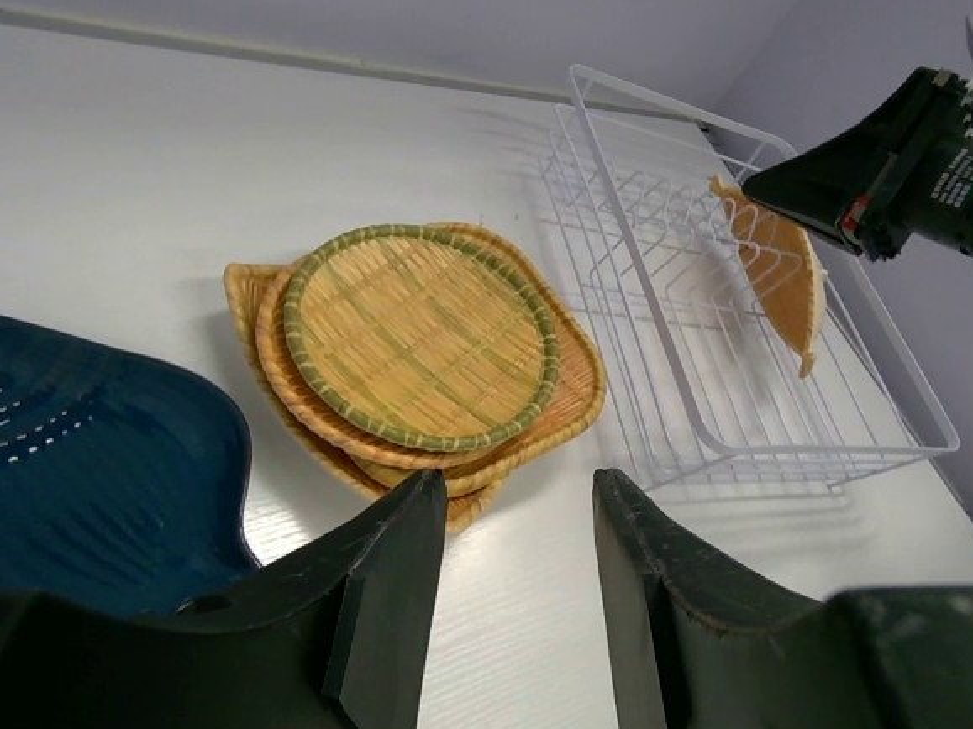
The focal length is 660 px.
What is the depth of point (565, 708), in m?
0.40
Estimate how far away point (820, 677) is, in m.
0.04
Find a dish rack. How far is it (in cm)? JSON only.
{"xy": [715, 407], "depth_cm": 62.6}
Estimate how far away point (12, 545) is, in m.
0.31
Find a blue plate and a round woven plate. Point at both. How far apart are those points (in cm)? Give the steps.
Blue plate: at (125, 452), depth: about 34.7 cm
Round woven plate: at (420, 335), depth: about 43.3 cm
Gap across the image: about 16.0 cm
Depth gap = 43.3 - 34.7 = 8.6 cm
Total distance = sqrt(gap across the image^2 + depth gap^2) = sqrt(16.0^2 + 8.6^2) = 18.2 cm
